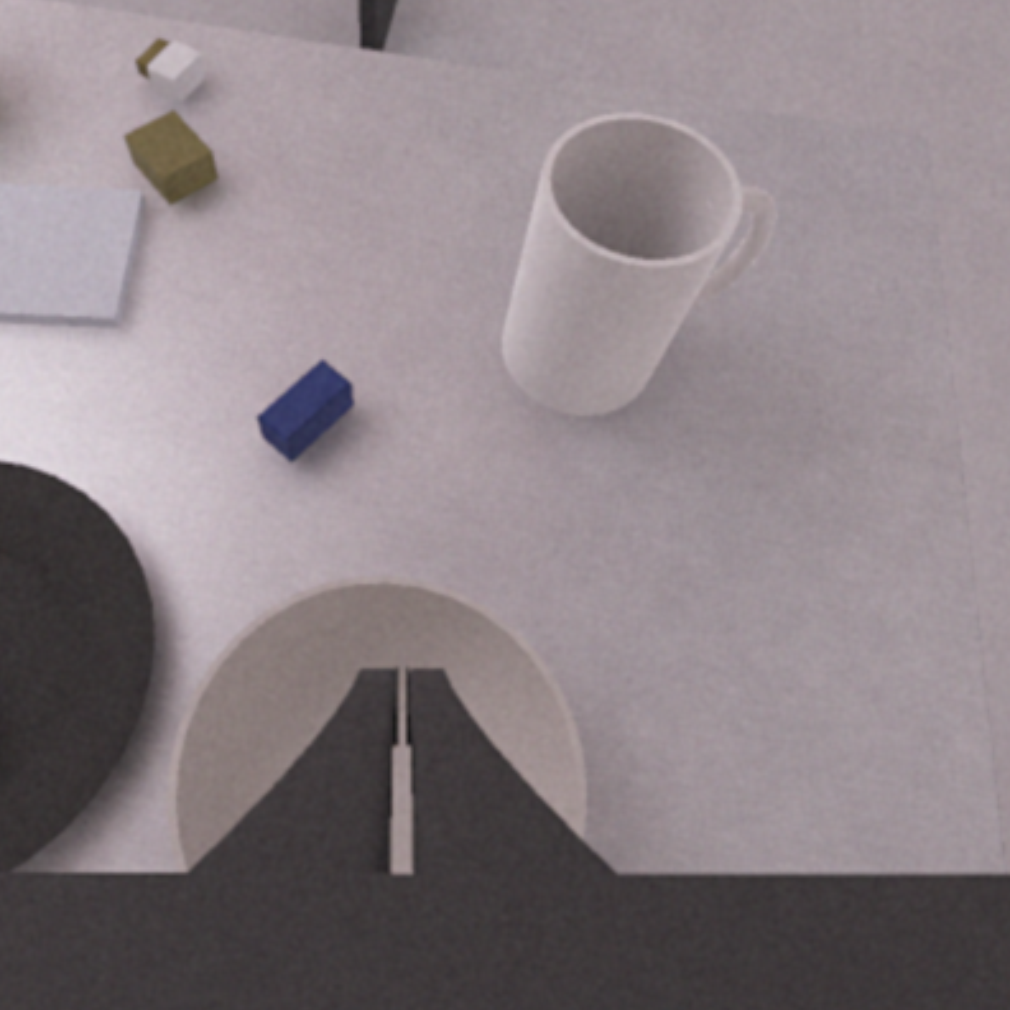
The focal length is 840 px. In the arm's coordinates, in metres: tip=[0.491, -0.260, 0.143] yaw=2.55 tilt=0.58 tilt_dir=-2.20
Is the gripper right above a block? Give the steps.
Block: at (307, 409)
Spot straight below the gripper: (388, 773)
Error right in the picture: about -0.038 m
Error up in the picture: about 0.154 m
Picture right, in the arm's axes = (cos(yaw), sin(yaw)) = (cos(2.55), sin(2.55)) = (-0.830, 0.558)
Picture up, in the arm's axes = (-sin(yaw), cos(yaw)) = (-0.558, -0.830)
Move = error right * picture right + error up * picture up = -0.038 * (-0.830, 0.558) + 0.154 * (-0.558, -0.830) = (-0.054, -0.149) m
Target = tip + move = (0.491, -0.260) + (-0.054, -0.149) = (0.437, -0.409) m
Length of the move = sqrt((-0.054)^2 + (-0.149)^2) = 0.158 m
Lined up (within 0.02 m)? 0.158 >= 0.02, so no
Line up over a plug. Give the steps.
Plug: at (172, 70)
Spot straight below the gripper: (388, 773)
Error right in the picture: about -0.125 m
Error up in the picture: about 0.375 m
Picture right, in the arm's axes = (cos(yaw), sin(yaw)) = (cos(2.55), sin(2.55)) = (-0.830, 0.558)
Picture up, in the arm's axes = (-sin(yaw), cos(yaw)) = (-0.558, -0.830)
Move = error right * picture right + error up * picture up = -0.125 * (-0.830, 0.558) + 0.375 * (-0.558, -0.830) = (-0.106, -0.381) m
Target = tip + move = (0.491, -0.260) + (-0.106, -0.381) = (0.385, -0.641) m
Length of the move = sqrt((-0.106)^2 + (-0.381)^2) = 0.395 m
Already lined up (within 0.02 m)? 0.395 >= 0.02, so no
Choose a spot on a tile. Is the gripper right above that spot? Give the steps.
Tile: at (49, 256)
Spot straight below the gripper: (388, 773)
Error right in the picture: about -0.175 m
Error up in the picture: about 0.250 m
Picture right, in the arm's axes = (cos(yaw), sin(yaw)) = (cos(2.55), sin(2.55)) = (-0.830, 0.558)
Picture up, in the arm's axes = (-sin(yaw), cos(yaw)) = (-0.558, -0.830)
Move = error right * picture right + error up * picture up = -0.175 * (-0.830, 0.558) + 0.250 * (-0.558, -0.830) = (0.006, -0.305) m
Target = tip + move = (0.491, -0.260) + (0.006, -0.305) = (0.497, -0.565) m
Length of the move = sqrt(0.006^2 + (-0.305)^2) = 0.305 m
Lined up (within 0.02 m)? 0.305 >= 0.02, so no
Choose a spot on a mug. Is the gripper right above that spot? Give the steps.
Mug: at (610, 302)
Spot straight below the gripper: (388, 773)
Error right in the picture: about 0.085 m
Error up in the picture: about 0.166 m
Picture right, in the arm's axes = (cos(yaw), sin(yaw)) = (cos(2.55), sin(2.55)) = (-0.830, 0.558)
Picture up, in the arm's axes = (-sin(yaw), cos(yaw)) = (-0.558, -0.830)
Move = error right * picture right + error up * picture up = 0.085 * (-0.830, 0.558) + 0.166 * (-0.558, -0.830) = (-0.163, -0.090) m
Target = tip + move = (0.491, -0.260) + (-0.163, -0.090) = (0.328, -0.350) m
Length of the move = sqrt((-0.163)^2 + (-0.090)^2) = 0.186 m
Lined up (within 0.02 m)? 0.186 >= 0.02, so no
